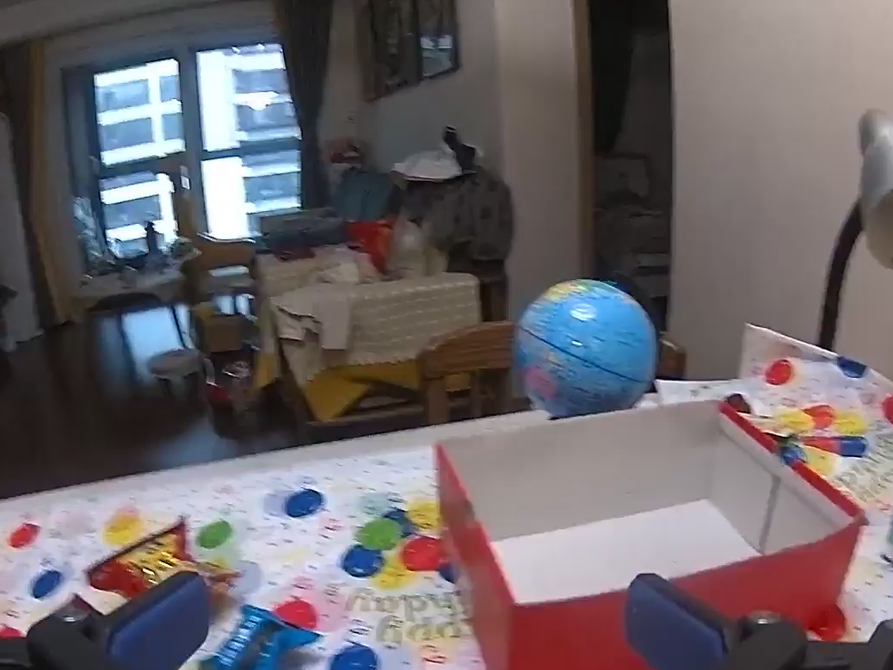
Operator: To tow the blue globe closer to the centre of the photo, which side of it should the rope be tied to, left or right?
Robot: left
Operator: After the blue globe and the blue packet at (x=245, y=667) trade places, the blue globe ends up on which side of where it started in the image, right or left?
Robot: left
